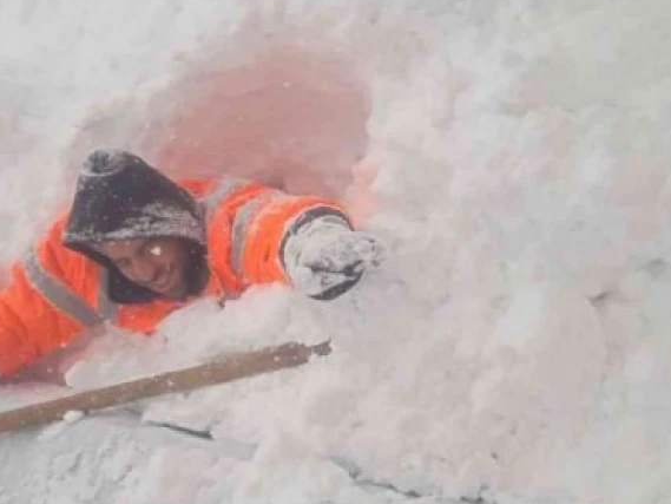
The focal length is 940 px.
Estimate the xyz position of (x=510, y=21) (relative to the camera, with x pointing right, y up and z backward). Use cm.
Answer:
(56, 74, -307)

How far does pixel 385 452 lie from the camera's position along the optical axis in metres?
2.31

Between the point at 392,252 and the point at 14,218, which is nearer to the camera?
the point at 392,252

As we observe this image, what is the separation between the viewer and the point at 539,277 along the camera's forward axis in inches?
97.0

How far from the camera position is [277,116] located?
3.72 meters

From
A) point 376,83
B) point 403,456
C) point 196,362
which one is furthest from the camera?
point 376,83

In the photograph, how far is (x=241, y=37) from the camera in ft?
11.7

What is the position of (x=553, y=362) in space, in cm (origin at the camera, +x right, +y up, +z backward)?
(53, -27, -231)

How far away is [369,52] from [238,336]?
119 cm

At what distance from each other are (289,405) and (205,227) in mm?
771

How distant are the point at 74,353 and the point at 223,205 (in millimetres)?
783

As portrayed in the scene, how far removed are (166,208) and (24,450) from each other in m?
0.83

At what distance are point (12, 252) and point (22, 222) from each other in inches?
4.7

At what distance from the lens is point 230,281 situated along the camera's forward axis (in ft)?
9.61

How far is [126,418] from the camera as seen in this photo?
8.79ft

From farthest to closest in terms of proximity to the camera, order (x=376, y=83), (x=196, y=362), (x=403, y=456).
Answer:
(x=376, y=83)
(x=196, y=362)
(x=403, y=456)

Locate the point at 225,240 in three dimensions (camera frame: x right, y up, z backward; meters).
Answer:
(-0.34, 0.04, -2.88)

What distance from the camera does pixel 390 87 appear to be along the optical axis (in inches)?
124

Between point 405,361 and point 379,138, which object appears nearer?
point 405,361

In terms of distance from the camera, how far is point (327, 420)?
238 cm

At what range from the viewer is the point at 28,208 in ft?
11.2

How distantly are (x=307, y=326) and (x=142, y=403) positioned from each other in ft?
1.78

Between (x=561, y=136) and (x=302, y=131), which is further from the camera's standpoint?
(x=302, y=131)
